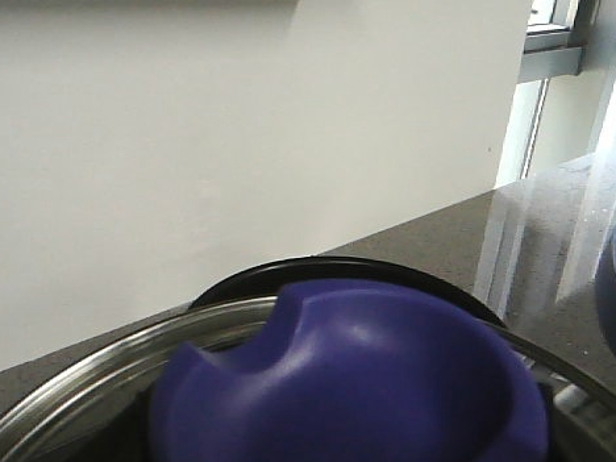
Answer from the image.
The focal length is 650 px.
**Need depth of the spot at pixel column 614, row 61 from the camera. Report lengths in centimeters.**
In this image, the depth of the spot at pixel column 614, row 61 is roughly 149 centimeters.

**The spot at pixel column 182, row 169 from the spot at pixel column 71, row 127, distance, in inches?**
The actual distance between the spot at pixel column 182, row 169 and the spot at pixel column 71, row 127 is close to 4 inches.

